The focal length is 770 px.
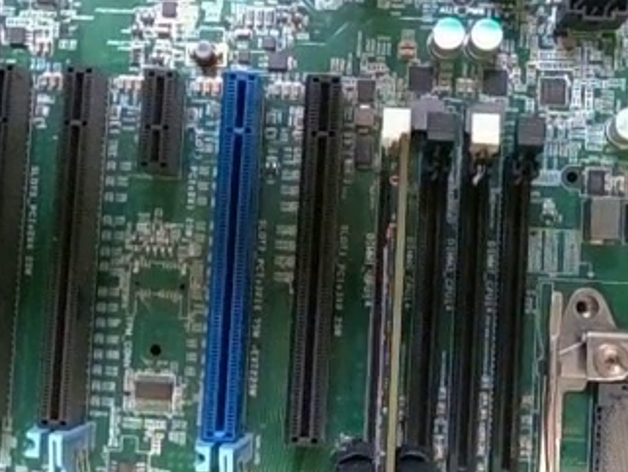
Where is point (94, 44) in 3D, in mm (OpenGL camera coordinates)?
(-57, 50, -203)

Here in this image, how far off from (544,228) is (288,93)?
7.3 cm

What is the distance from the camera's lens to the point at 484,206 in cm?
18.9

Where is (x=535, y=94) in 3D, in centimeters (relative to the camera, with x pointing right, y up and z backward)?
(5.6, 3.5, -19.5)

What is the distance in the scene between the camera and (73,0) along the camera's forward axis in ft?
0.671

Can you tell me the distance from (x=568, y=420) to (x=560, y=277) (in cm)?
3.5

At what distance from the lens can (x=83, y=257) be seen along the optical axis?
19.4 cm

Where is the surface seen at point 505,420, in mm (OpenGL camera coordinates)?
(47, -45, -185)

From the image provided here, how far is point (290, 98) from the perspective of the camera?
0.199 metres

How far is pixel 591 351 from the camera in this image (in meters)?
0.184

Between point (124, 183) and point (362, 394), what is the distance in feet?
0.267

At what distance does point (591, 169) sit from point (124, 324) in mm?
124

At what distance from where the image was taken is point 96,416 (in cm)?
19.5

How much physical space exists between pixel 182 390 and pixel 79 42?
9.5cm

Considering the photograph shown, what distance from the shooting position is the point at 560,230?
0.191 m

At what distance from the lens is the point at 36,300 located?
0.197 meters

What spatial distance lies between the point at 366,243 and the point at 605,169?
62 mm

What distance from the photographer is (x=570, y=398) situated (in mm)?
186
